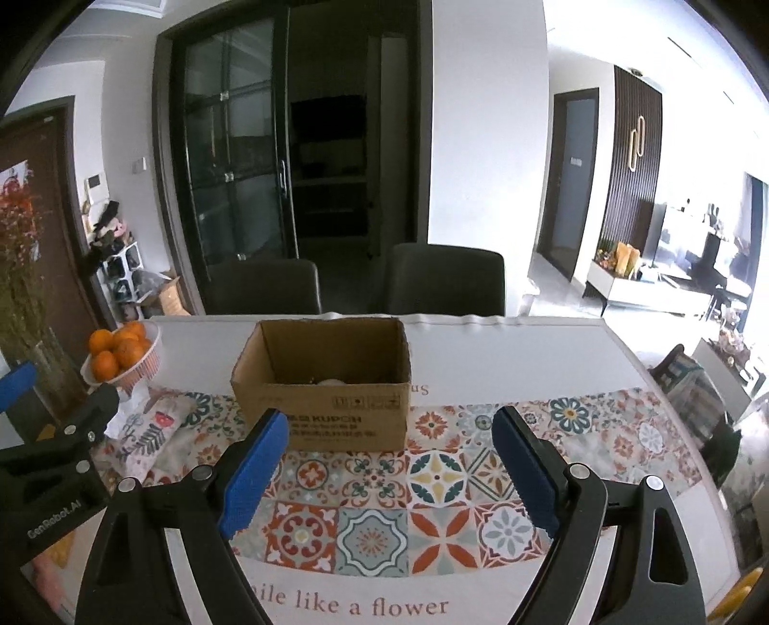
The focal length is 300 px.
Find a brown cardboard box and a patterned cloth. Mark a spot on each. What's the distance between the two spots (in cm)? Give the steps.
Brown cardboard box: at (281, 365), depth ≈ 50.2 cm
Patterned cloth: at (439, 506), depth ≈ 35.3 cm
Difference in the image plane ≈ 31.6 cm
Depth difference = 50.2 - 35.3 = 14.9 cm
Straight-line distance = √(difference in the image plane² + depth difference²) = √(31.6² + 14.9²) = 34.9 cm
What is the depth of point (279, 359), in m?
0.495
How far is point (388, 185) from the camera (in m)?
1.512
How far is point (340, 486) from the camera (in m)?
0.379
